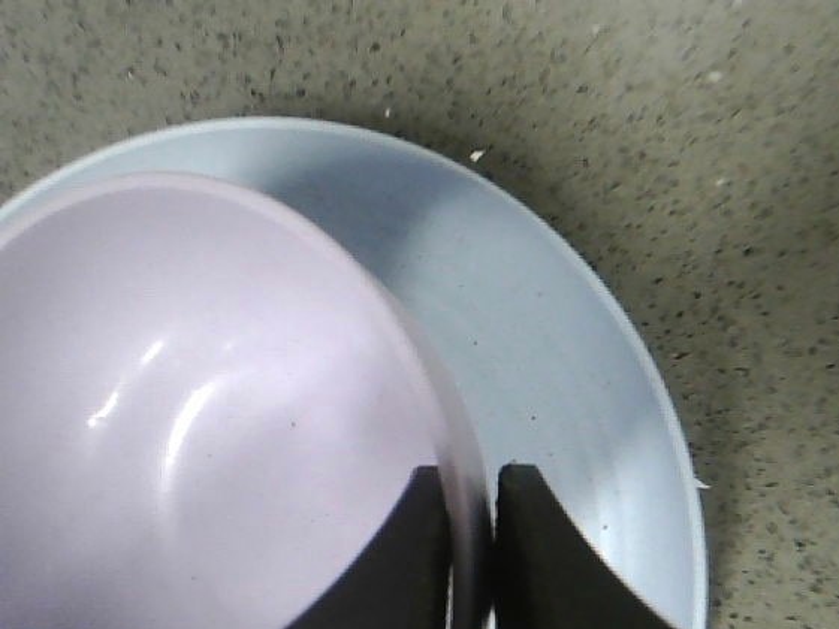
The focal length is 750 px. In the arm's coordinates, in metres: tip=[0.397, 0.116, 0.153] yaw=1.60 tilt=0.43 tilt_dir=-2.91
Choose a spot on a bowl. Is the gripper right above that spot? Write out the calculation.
Bowl: at (228, 404)
Going straight down, the gripper lands at: (483, 523)
Gap right in the picture ≈ -0.063 m
Gap up in the picture ≈ 0.016 m
Picture right, in the arm's axes = (cos(yaw), sin(yaw)) = (cos(1.60), sin(1.60)) = (-0.029, 1.000)
Picture up, in the arm's axes = (-sin(yaw), cos(yaw)) = (-1.000, -0.029)
Move = gap right × picture right + gap up × picture up = -0.063 × (-0.029, 1.000) + 0.016 × (-1.000, -0.029) = (-0.014, -0.063) m
New position = tip + move = (0.397, 0.116) + (-0.014, -0.063) = (0.383, 0.053) m
Length of the move = √((-0.014)² + (-0.063)²) = 0.065 m
Lined up (within 0.02 m)? 0.065 ≥ 0.02, so no
